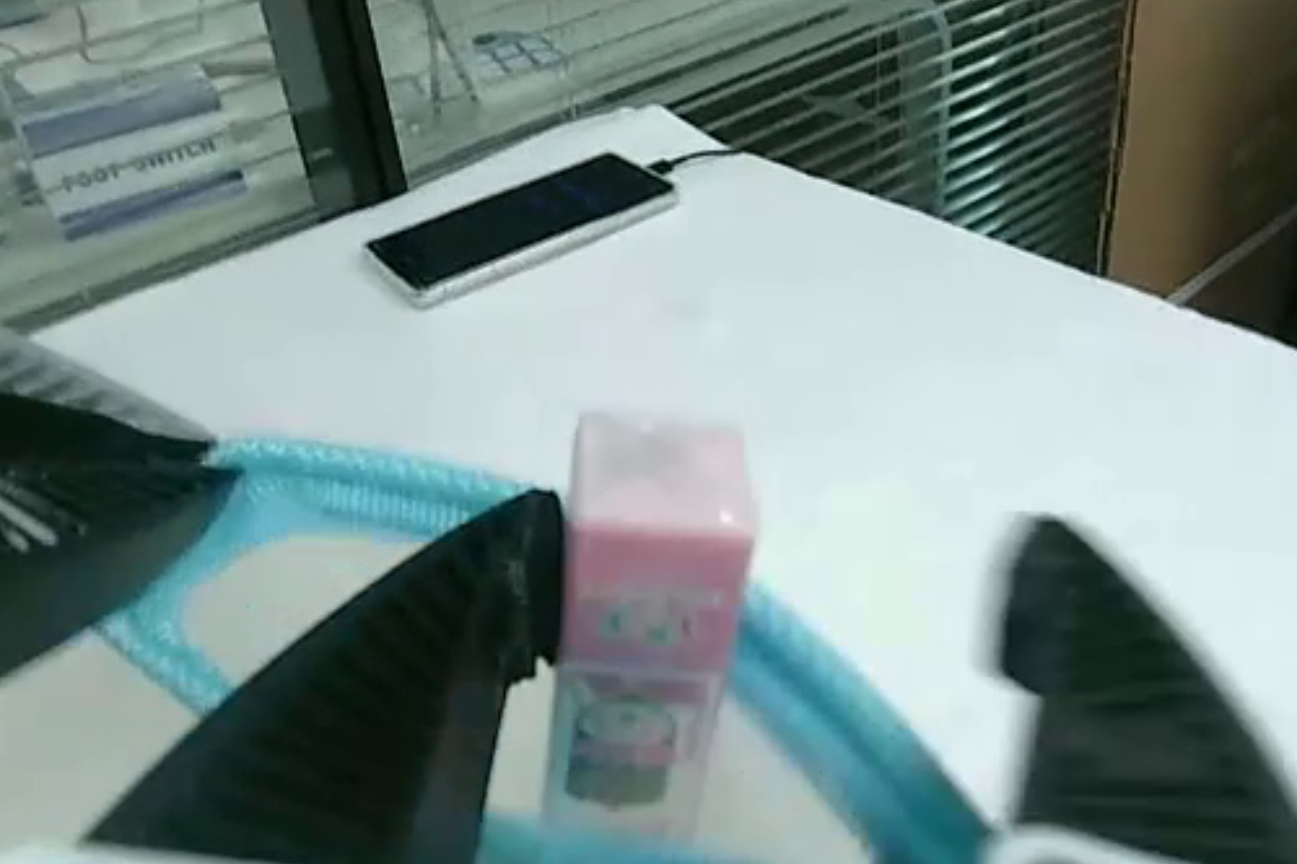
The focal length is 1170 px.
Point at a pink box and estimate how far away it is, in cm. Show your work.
Location: (662, 522)
Edge pixels: (562, 618), (735, 635)
Apparent span = √((735 - 562)² + (635 - 618)²) = 174 px
True span ≈ 1.9 cm
Distance = focal length · true span / apparent span = 1170 · 1.9 / 174 = 12.8 cm
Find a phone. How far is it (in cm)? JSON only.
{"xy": [553, 214], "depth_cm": 62.2}
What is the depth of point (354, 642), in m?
0.104
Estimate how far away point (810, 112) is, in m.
0.924
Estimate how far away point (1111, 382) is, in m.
0.471
